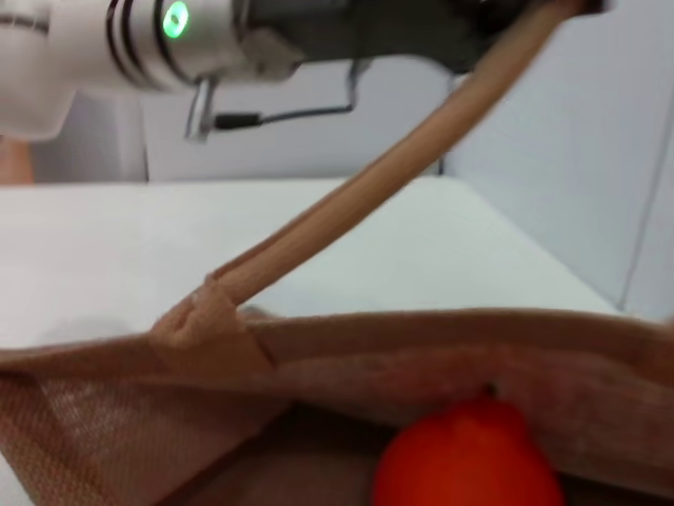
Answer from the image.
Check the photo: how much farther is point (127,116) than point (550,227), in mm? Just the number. 149
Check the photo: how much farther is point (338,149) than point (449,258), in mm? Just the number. 197
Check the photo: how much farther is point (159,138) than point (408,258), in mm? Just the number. 157
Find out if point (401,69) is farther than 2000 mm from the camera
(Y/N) N
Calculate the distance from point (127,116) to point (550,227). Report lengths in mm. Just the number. 523
